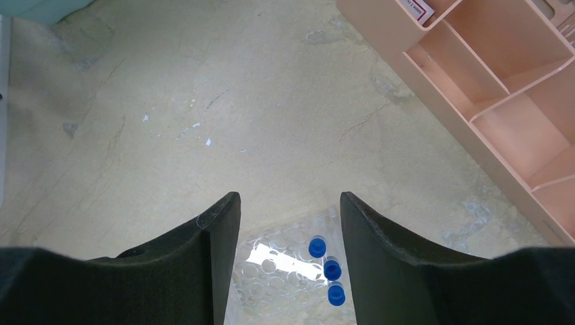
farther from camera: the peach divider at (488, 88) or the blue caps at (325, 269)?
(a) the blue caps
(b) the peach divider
a
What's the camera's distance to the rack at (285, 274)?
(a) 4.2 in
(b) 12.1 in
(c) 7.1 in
b
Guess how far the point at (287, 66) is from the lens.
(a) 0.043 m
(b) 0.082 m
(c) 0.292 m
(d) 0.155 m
c
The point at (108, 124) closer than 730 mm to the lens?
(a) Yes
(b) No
a
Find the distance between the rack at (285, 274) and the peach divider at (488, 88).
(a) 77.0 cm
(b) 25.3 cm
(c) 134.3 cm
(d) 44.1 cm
b
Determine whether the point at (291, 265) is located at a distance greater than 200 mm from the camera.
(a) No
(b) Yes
b
